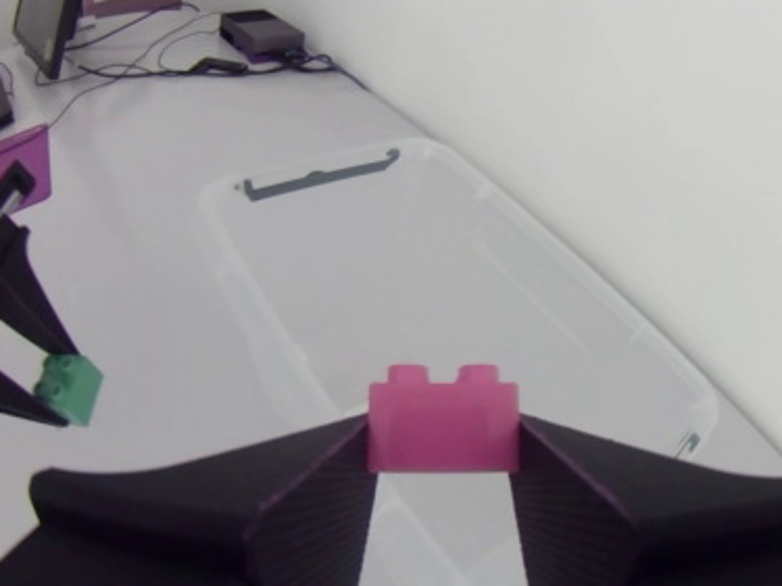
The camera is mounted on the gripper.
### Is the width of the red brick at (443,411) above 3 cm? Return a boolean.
false

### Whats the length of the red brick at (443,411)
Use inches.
1.3

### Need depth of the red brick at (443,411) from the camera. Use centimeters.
9.9

